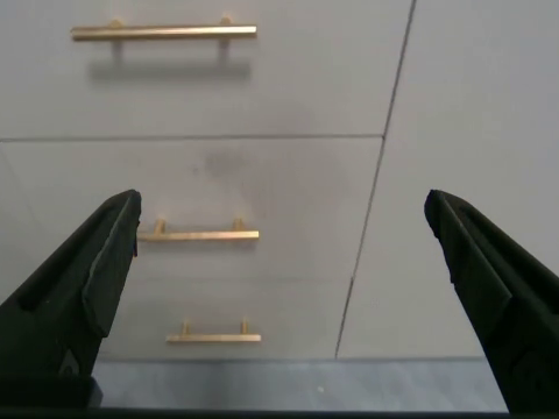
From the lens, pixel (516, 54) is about 347 millimeters away.
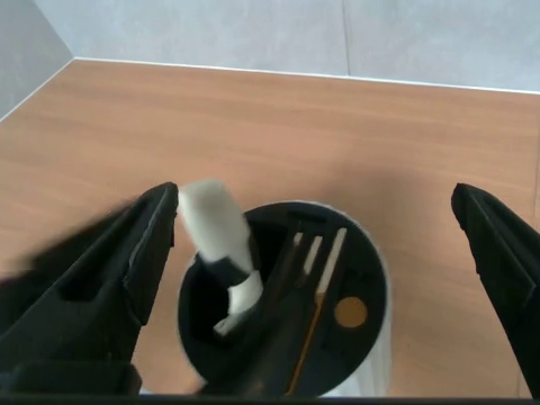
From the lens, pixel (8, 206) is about 741 millimeters away.
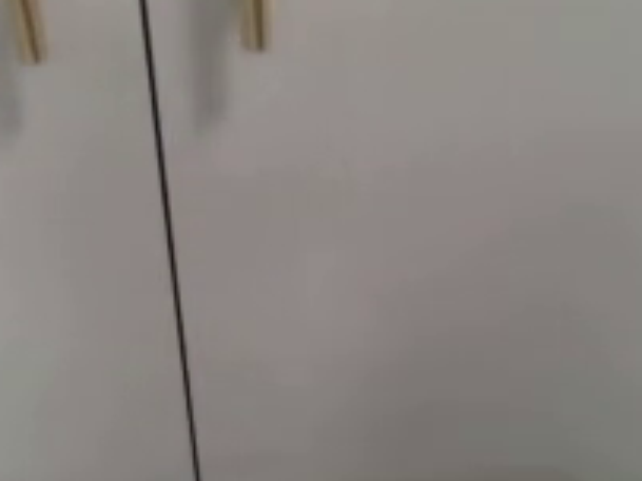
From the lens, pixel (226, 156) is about 428 millimeters away.
